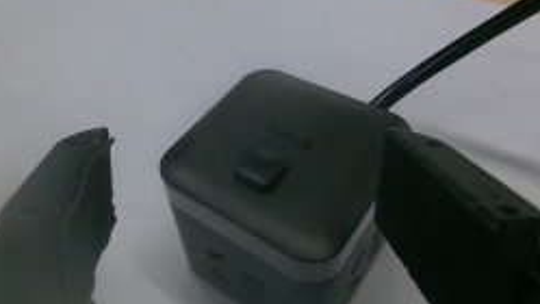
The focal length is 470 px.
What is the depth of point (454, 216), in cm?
7.4
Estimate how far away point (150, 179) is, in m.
0.213
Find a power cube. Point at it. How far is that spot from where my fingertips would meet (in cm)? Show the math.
Where the fingertips would meet: pixel (240, 159), depth ~ 11.2 cm
Power cube: pixel (270, 198), depth ~ 12.8 cm
Forward = object depth - fingertip depth = 12.8 - 11.2 = 1.6 cm
Right of the fingertips ~ 0.9 cm
Down from the fingertips ~ 1.2 cm
Straight-line distance = sqrt(forward**2 + right**2 + down**2) = sqrt(1.6**2 + 0.9**2 + 1.2**2) = 2.2 cm
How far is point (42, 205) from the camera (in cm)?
7.2
